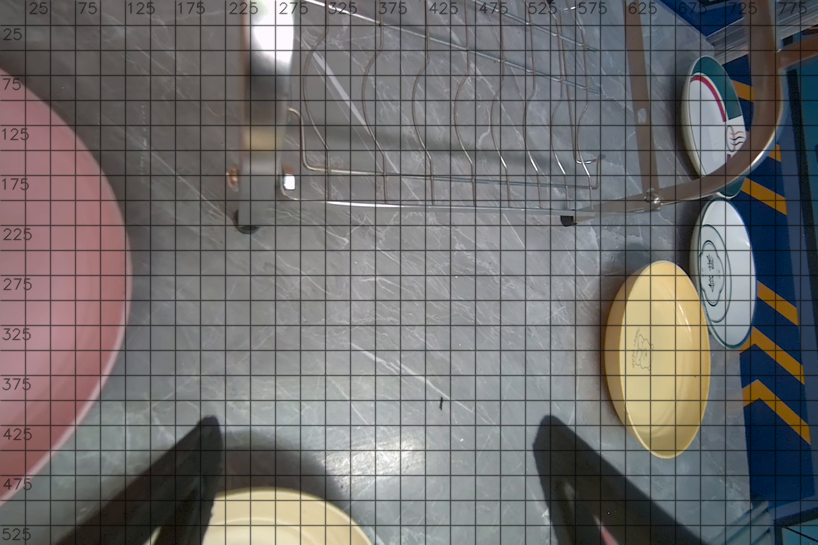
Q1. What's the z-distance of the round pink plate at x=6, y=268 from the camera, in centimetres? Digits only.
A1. 15.2

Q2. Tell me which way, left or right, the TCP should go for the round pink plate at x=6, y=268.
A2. left

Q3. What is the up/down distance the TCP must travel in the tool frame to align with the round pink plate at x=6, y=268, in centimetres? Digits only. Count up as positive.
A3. 1.3

